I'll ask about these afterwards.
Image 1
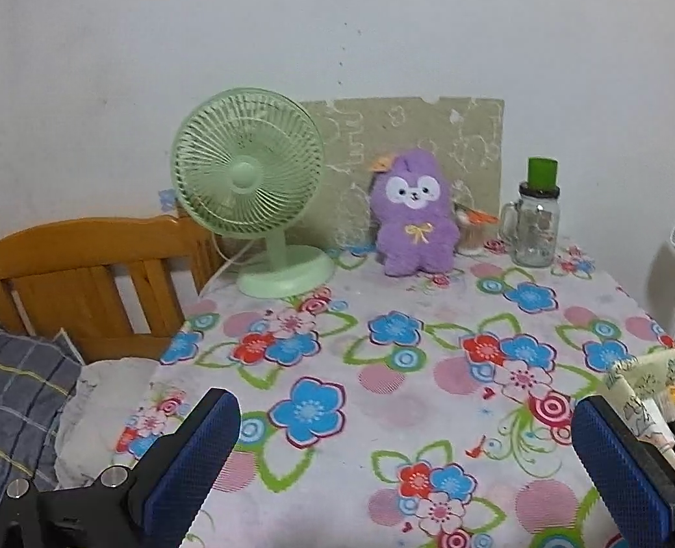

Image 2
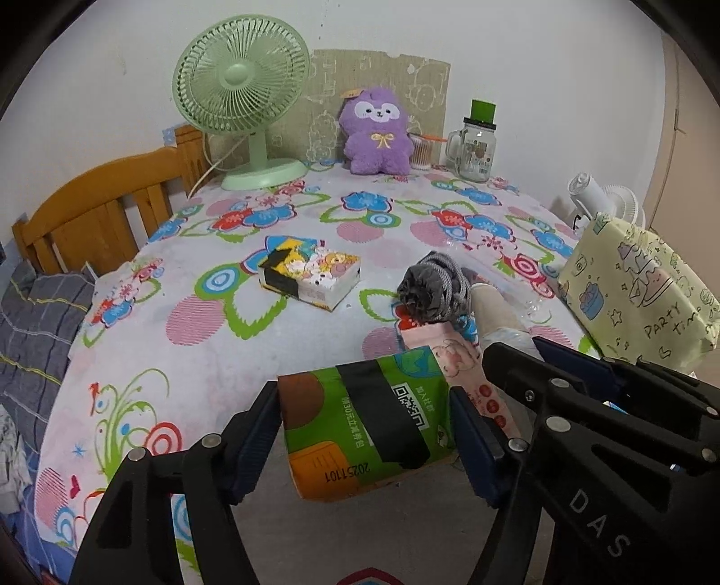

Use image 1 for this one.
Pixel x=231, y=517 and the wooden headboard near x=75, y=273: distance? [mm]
770

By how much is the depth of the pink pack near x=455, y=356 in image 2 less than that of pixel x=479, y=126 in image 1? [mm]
505

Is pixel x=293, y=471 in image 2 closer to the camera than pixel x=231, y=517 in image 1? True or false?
true

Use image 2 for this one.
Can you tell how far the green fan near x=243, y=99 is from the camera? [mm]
285

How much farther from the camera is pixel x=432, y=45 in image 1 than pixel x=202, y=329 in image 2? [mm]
422

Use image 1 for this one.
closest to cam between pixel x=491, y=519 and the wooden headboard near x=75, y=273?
pixel x=491, y=519

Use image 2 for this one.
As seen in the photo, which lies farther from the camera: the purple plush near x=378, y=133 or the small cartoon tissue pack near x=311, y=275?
purple plush

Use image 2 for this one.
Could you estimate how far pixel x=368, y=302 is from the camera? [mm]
217

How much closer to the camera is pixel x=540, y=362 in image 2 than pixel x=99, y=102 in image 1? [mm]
578

